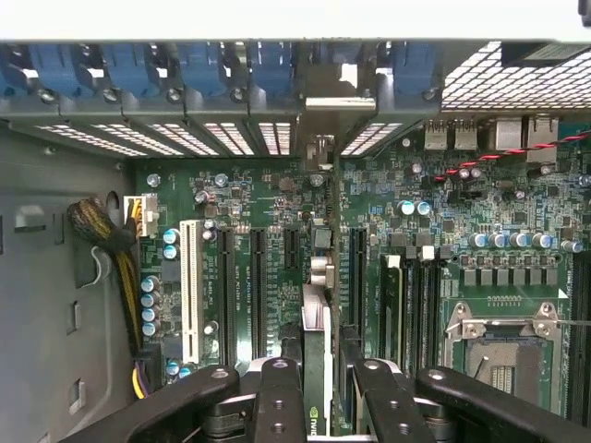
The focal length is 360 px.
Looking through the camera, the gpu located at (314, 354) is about 14 cm away.
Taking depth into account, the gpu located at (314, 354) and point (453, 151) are 16 cm apart.
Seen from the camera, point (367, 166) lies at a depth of 22 cm.
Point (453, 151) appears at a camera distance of 22 cm.
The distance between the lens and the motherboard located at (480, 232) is 23 cm.
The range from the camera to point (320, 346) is 14 cm.
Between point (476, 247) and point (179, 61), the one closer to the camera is point (179, 61).
